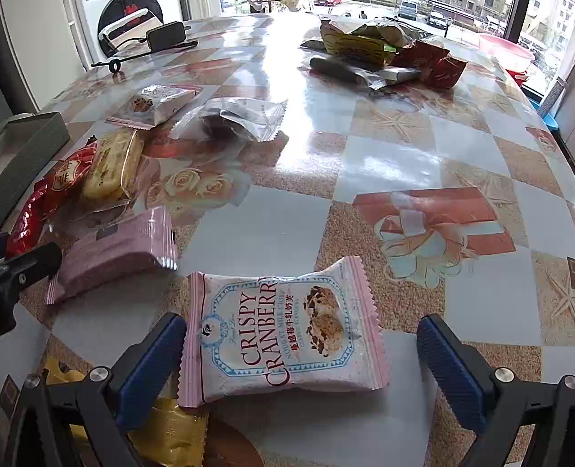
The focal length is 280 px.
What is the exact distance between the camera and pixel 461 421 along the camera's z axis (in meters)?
0.06

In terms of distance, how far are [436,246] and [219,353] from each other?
0.12 metres

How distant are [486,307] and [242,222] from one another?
135 mm

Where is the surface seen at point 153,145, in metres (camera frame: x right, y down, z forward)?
(-0.105, -0.069, 0.191)

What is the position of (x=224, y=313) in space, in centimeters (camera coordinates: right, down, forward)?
(-2.4, 3.0, 10.0)

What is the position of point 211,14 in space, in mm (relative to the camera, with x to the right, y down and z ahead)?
(-533, -1479, 1396)

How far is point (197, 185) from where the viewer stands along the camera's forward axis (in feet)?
0.53

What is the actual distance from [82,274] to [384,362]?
0.15m

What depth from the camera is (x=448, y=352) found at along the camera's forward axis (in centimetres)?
7.7

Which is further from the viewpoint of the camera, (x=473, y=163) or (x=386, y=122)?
(x=386, y=122)

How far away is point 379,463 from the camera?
0.252 feet

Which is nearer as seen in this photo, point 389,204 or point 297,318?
point 297,318

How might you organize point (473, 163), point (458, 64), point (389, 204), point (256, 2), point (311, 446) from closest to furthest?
point (311, 446), point (389, 204), point (473, 163), point (458, 64), point (256, 2)

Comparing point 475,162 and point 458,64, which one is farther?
point 458,64

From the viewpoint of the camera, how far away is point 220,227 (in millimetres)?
144

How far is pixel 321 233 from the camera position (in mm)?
139

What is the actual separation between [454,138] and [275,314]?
194mm

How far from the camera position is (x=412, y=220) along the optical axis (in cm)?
14.1

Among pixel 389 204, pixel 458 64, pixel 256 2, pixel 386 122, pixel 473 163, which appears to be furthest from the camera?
pixel 256 2

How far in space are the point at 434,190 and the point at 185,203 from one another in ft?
0.49

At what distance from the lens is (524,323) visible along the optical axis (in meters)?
0.10

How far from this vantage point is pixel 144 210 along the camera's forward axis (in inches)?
6.09

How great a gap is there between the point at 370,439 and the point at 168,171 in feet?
0.62
